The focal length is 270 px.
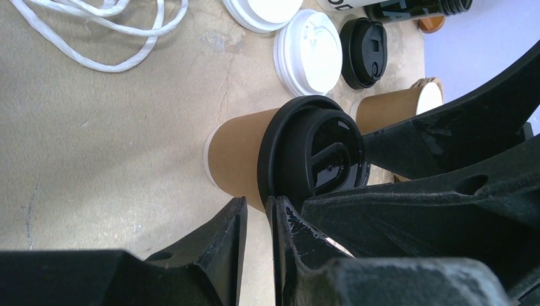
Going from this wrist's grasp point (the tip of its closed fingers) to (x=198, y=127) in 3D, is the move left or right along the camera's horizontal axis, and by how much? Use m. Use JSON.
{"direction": "left", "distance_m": 0.051}

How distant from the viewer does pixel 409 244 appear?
0.358ft

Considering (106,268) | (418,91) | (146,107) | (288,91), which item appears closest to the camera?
(106,268)

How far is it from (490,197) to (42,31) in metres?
0.210

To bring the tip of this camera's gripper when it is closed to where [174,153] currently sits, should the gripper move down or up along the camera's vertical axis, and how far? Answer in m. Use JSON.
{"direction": "up", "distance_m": 0.027}

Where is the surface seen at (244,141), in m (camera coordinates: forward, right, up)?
(0.173, -0.018, 0.009)

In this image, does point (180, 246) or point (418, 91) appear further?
point (418, 91)

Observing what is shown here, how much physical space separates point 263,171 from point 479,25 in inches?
22.59

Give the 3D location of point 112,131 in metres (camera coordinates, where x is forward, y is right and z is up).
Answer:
(0.173, -0.103, 0.015)

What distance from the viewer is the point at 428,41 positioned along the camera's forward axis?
554 millimetres

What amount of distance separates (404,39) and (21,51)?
0.507 metres

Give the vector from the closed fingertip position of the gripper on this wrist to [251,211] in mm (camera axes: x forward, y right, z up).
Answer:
(111, -14, -28)

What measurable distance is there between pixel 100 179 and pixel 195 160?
6.6cm

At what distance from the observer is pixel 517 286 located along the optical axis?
0.256 feet

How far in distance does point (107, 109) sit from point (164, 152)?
4.6 cm

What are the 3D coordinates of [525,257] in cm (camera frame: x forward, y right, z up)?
(8.0, 7.4, -3.0)

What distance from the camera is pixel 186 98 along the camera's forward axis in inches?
8.11

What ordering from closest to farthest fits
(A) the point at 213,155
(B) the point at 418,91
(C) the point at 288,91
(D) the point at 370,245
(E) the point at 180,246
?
(E) the point at 180,246
(D) the point at 370,245
(A) the point at 213,155
(C) the point at 288,91
(B) the point at 418,91

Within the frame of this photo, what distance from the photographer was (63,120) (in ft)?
0.511

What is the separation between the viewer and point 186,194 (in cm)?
21.2

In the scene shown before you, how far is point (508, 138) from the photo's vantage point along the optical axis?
0.463 feet

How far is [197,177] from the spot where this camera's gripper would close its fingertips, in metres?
0.088

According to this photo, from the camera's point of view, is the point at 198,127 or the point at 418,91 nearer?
the point at 198,127

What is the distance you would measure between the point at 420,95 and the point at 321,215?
23.6 cm

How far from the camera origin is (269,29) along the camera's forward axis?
9.45 inches

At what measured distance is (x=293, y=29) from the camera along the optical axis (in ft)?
0.831

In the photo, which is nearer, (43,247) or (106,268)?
(106,268)
